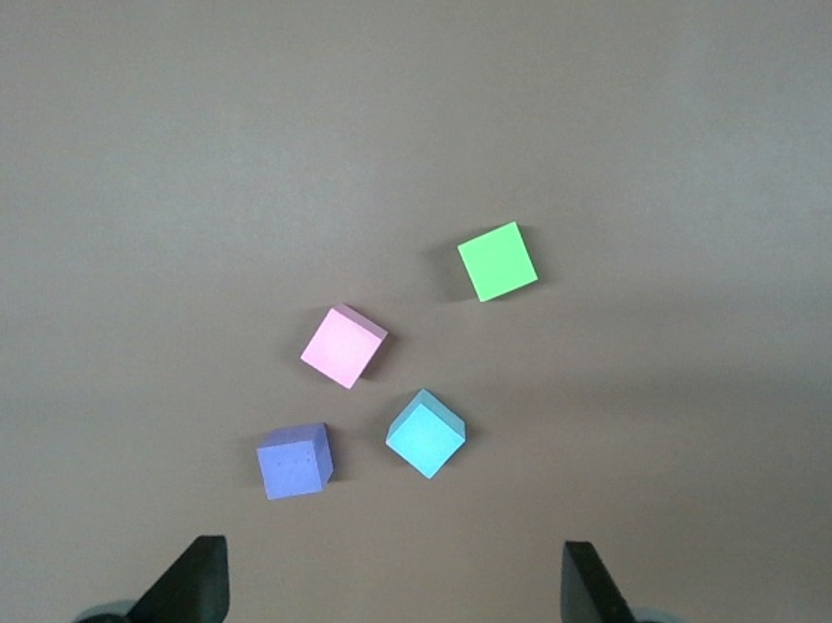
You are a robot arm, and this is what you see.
**Question:** After a horizontal flip of the picture, which one should I tell a viewer is the rightmost, the light blue block at (429, 433) or the purple block at (295, 458)?
**Answer:** The purple block

**Question:** If the picture were mirrored horizontally, on which side of the purple block at (295, 458) would the green block at (496, 260) show up, right or left?
**Answer:** Left

**Question:** Sweeping across the image from its left edge, which of the pink block at (347, 340) or the green block at (496, 260) would the gripper draw level with first?
**Answer:** The pink block

**Question:** Scanning the photo from top to bottom, do you reach the purple block at (295, 458) before the pink block at (347, 340)?
**Answer:** No

